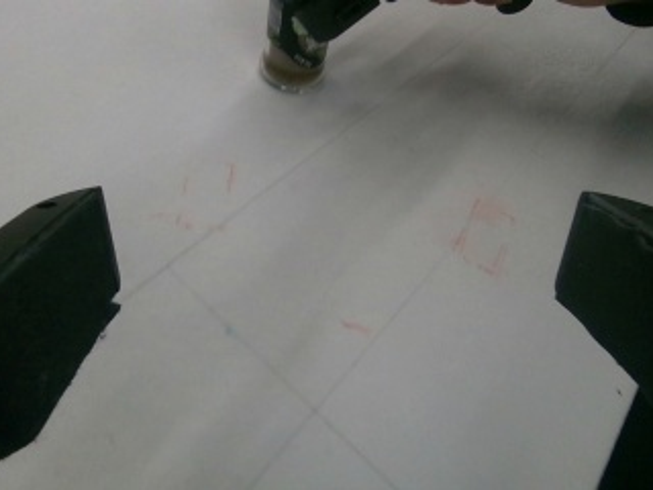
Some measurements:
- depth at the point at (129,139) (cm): 23.4
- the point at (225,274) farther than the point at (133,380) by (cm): 3.1
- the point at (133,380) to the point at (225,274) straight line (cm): 5.9
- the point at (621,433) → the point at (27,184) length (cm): 30.0
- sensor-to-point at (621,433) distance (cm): 20.3
